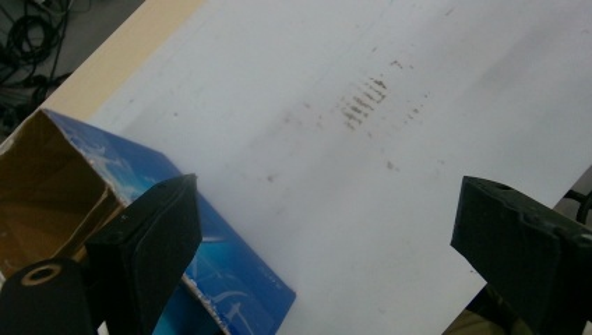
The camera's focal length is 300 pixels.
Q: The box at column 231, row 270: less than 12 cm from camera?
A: no
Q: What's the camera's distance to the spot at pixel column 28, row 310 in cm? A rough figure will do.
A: 5
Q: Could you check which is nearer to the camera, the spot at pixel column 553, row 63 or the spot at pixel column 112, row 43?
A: spot at pixel column 553, row 63
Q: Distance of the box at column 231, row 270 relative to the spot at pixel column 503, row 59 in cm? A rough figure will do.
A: 39
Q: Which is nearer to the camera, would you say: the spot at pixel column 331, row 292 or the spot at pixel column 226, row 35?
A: spot at pixel column 331, row 292
